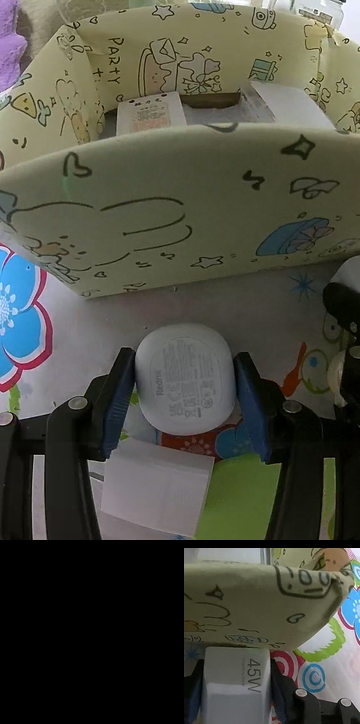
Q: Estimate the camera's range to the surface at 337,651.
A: Approximately 13.5 cm.
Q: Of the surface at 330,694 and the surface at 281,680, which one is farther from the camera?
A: The surface at 330,694 sits farther back.
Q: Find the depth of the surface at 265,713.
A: I'd say 8.3 cm.
